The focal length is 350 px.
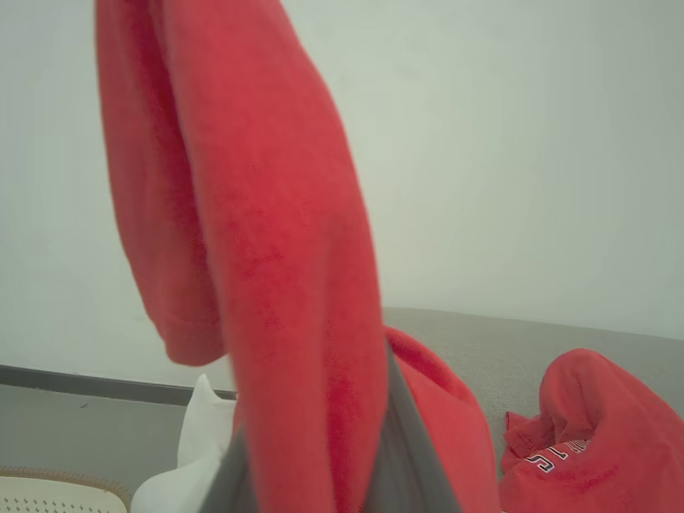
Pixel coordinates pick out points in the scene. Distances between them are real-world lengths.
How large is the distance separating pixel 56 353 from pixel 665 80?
1.194 meters

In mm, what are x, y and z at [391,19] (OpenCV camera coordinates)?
(70, -334, 510)

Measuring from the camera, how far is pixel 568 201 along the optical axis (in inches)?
23.07

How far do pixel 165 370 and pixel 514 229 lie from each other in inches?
28.90

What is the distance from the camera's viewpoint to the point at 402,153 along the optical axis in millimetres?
571

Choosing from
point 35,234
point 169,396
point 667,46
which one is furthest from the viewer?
point 169,396

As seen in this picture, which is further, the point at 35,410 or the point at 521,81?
the point at 35,410

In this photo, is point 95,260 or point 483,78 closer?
point 483,78

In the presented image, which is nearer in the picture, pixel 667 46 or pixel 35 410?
pixel 667 46

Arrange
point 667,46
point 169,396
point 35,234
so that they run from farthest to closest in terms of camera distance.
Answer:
point 169,396
point 35,234
point 667,46

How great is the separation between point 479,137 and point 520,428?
17.10 inches

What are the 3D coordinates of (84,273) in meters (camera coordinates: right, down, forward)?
(-0.476, 0.032, 0.642)

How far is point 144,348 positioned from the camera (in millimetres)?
694

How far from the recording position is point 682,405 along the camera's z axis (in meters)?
0.388

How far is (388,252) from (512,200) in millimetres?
224

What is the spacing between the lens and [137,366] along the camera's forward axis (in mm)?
708

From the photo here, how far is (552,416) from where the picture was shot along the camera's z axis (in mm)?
258

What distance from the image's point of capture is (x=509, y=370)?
42.6 centimetres

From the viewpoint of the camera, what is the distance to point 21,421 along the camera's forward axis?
0.639 metres

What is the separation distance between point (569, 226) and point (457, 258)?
0.650 feet

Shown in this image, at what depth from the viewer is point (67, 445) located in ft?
2.001

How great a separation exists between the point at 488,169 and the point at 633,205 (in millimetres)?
268

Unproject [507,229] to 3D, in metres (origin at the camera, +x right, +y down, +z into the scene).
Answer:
(0.289, -0.048, 0.606)
